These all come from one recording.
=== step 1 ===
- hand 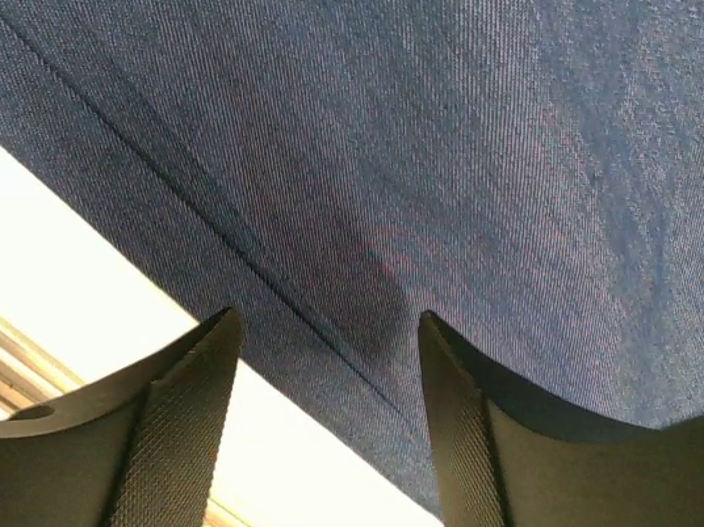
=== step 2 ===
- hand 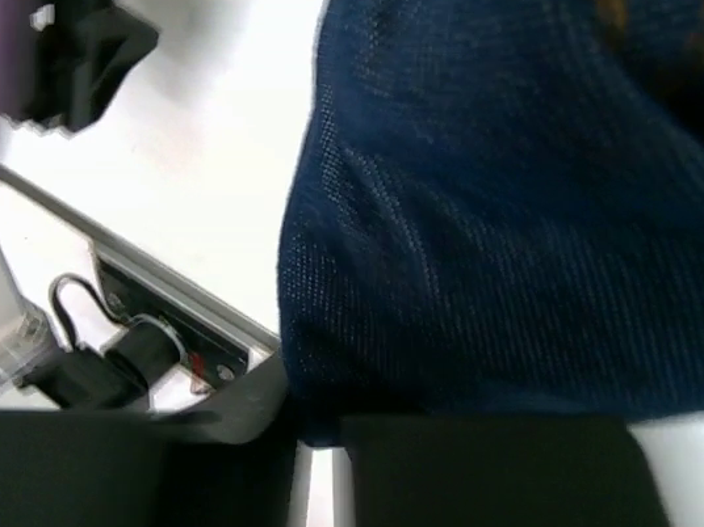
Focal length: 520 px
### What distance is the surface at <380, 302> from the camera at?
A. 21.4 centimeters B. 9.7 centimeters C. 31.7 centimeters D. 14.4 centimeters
B.

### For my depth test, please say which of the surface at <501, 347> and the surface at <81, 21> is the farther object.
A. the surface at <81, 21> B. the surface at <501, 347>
A.

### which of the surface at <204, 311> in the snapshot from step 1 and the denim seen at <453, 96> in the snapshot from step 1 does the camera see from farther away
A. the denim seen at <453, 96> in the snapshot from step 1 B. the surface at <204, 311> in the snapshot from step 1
B.

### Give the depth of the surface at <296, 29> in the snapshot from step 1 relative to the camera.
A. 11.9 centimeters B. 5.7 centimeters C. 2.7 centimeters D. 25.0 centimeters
A.

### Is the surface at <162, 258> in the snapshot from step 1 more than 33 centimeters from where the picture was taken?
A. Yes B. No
B.

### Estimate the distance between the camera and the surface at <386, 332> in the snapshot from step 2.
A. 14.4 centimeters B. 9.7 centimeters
B.

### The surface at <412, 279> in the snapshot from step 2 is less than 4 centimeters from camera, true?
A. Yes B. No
B.

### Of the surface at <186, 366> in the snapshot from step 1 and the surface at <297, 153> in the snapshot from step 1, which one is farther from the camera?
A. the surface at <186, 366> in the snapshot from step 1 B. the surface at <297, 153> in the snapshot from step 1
B.

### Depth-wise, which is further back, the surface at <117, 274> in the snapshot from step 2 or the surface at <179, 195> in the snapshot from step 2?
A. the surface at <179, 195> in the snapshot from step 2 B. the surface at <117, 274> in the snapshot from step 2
B.

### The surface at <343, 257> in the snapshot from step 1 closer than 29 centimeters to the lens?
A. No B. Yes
B.

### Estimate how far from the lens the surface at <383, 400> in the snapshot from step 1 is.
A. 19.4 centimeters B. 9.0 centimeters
A.

